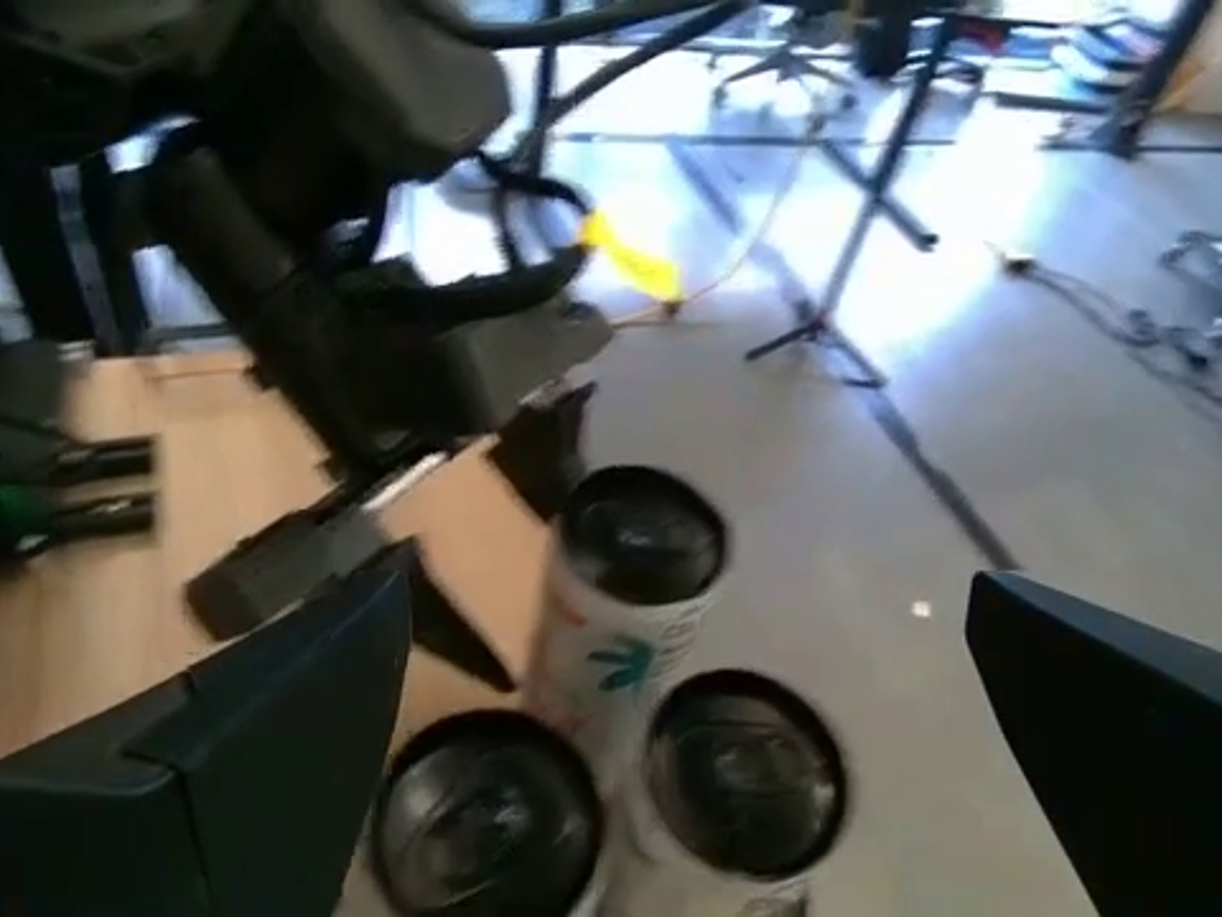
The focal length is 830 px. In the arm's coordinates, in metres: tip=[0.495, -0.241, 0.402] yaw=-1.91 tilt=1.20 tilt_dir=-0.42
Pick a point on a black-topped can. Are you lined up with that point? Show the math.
Black-topped can: at (490, 816)
Spot straight below the gripper: (592, 887)
Gap right in the image ≈ -0.024 m
Gap up in the image ≈ 0.013 m
Image right, in the arm's axes = (cos(yaw), sin(yaw)) = (cos(-1.91), sin(-1.91)) = (-0.333, -0.943)
Image up, in the arm's axes = (-sin(yaw), cos(yaw)) = (0.943, -0.333)
Move = gap right × image right + gap up × image up = -0.024 × (-0.333, -0.943) + 0.013 × (0.943, -0.333) = (0.020, 0.018) m
New position = tip + move = (0.495, -0.241) + (0.020, 0.018) = (0.515, -0.223) m
Distance to move = √(0.020² + 0.018²) = 0.027 m
Lined up (within 0.02 m)? 0.027 ≥ 0.02, so no
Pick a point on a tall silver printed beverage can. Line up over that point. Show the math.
Tall silver printed beverage can: at (642, 533)
Spot straight below the gripper: (592, 887)
Gap right in the image ≈ 0.011 m
Gap up in the image ≈ 0.099 m
Image right, in the arm's axes = (cos(yaw), sin(yaw)) = (cos(-1.91), sin(-1.91)) = (-0.333, -0.943)
Image up, in the arm's axes = (-sin(yaw), cos(yaw)) = (0.943, -0.333)
Move = gap right × image right + gap up × image up = 0.011 × (-0.333, -0.943) + 0.099 × (0.943, -0.333) = (0.090, -0.043) m
New position = tip + move = (0.495, -0.241) + (0.090, -0.043) = (0.585, -0.284) m
Distance to move = √(0.090² + (-0.043)²) = 0.100 m
Lined up already (within 0.02 m)? 0.100 ≥ 0.02, so no
